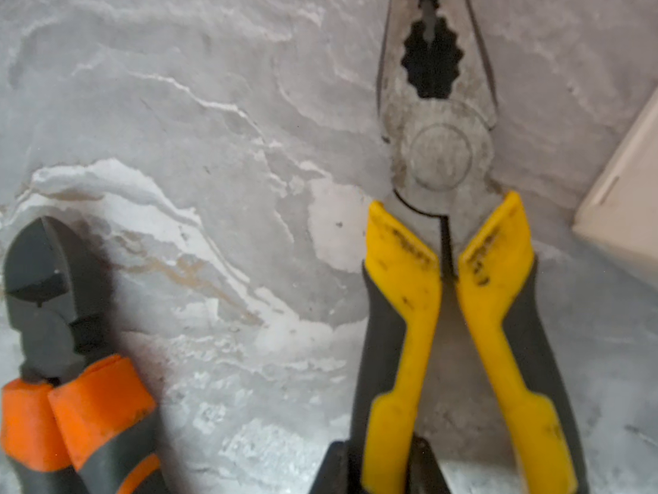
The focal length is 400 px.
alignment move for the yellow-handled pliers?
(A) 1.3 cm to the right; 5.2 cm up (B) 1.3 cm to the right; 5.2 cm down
A
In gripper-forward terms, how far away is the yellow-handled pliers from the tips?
1.1 cm
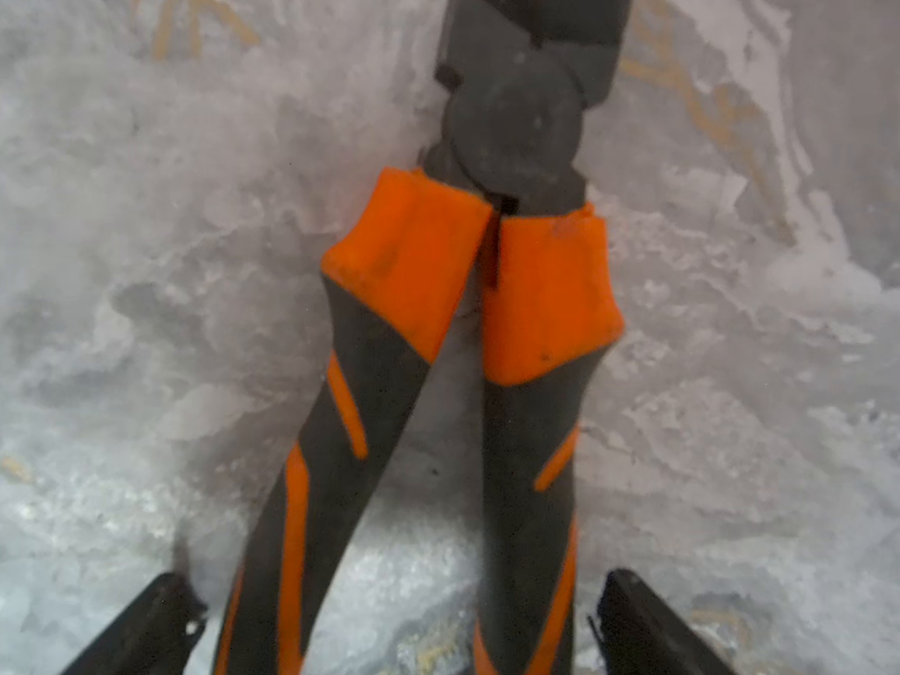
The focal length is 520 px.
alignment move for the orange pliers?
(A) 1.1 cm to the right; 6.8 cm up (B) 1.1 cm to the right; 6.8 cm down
A
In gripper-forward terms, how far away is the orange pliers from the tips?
0.7 cm
